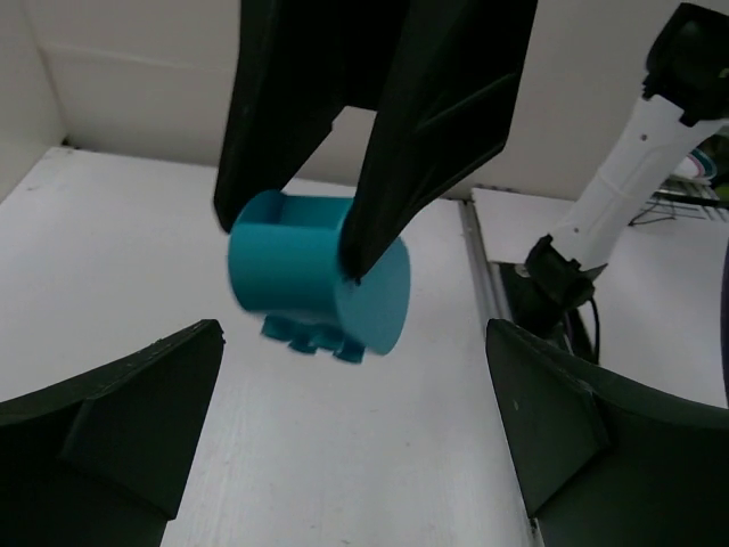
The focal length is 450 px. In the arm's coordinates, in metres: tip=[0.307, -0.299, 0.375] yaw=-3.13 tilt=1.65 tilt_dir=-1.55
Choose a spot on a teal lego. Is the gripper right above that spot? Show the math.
Teal lego: pixel (289, 279)
Where the gripper would land: (350, 328)
Offset right in the image ≈ -0.019 m
Offset up in the image ≈ -0.014 m (measured parallel to the ground, though from here the point appears above the landing spot)
Image right, in the arm's axes = (cos(yaw), sin(yaw)) = (cos(-3.13), sin(-3.13)) = (-1.000, -0.012)
Image up, in the arm's axes = (-sin(yaw), cos(yaw)) = (0.012, -1.000)
Move = offset right × image right + offset up × image up = -0.019 × (-1.000, -0.012) + (-0.014) × (0.012, -1.000) = (0.019, 0.014) m
New position = tip + move = (0.307, -0.299) + (0.019, 0.014) = (0.326, -0.285) m
Distance to move = √(0.019² + 0.014²) = 0.024 m
Lined up (within 0.02 m)? 0.024 ≥ 0.02, so no
